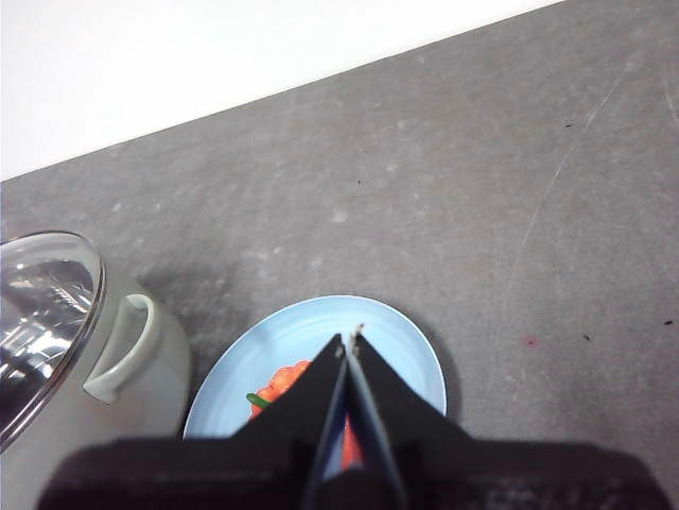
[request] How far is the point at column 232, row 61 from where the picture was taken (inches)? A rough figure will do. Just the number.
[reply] 29
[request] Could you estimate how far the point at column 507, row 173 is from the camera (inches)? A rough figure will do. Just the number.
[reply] 19
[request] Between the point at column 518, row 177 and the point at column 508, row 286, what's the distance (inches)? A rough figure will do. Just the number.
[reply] 5
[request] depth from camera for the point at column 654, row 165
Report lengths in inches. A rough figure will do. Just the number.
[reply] 17
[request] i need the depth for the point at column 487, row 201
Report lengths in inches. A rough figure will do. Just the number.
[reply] 18
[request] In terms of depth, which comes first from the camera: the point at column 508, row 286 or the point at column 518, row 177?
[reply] point at column 508, row 286
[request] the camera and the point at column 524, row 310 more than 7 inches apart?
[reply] yep
